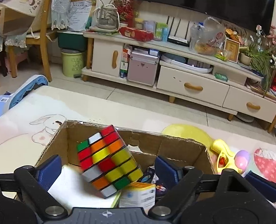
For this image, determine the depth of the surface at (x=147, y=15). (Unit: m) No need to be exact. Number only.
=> 1.35
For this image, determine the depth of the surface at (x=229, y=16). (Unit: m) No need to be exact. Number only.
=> 1.20
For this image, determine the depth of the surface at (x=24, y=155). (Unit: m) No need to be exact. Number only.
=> 0.27
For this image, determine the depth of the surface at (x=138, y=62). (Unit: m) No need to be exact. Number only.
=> 1.25
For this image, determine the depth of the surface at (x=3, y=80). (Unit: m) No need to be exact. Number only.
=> 1.27
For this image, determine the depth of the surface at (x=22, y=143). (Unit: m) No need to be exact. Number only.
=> 0.30
